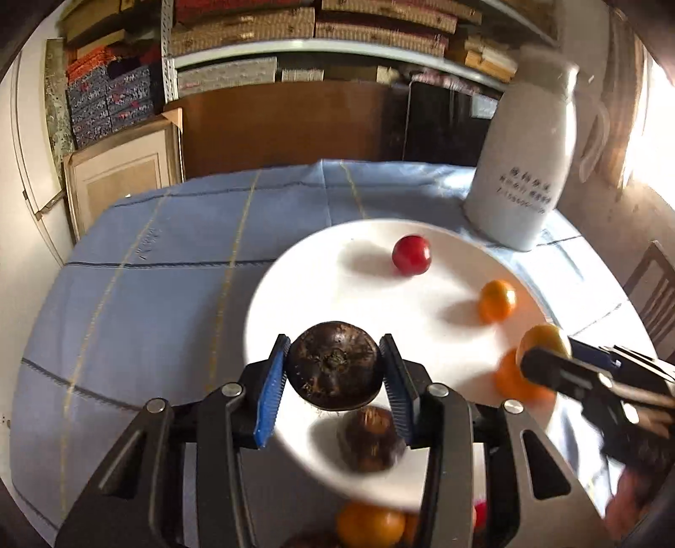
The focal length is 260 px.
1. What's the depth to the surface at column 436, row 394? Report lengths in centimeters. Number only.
7.2
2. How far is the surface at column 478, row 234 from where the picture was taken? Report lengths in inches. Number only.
12.9
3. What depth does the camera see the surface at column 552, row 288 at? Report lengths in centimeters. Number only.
25.7
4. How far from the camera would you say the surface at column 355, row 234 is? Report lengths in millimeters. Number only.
255
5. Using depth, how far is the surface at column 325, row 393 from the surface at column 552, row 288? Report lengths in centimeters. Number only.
34.2
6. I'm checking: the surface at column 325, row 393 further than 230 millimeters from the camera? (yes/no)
no
